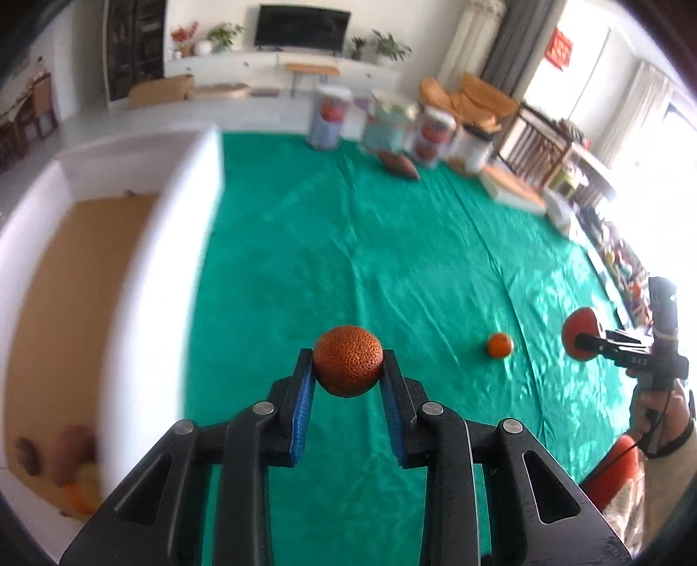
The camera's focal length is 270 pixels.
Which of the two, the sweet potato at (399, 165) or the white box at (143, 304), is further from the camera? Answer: the sweet potato
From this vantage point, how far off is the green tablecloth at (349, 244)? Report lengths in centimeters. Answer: 34.1cm
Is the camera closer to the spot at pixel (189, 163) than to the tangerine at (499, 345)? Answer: yes
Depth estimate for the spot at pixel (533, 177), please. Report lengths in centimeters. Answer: 179.6cm
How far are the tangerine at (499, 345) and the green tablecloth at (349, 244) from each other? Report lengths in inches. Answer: 9.0in
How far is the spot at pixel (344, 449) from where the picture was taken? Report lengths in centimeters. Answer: 20.7cm
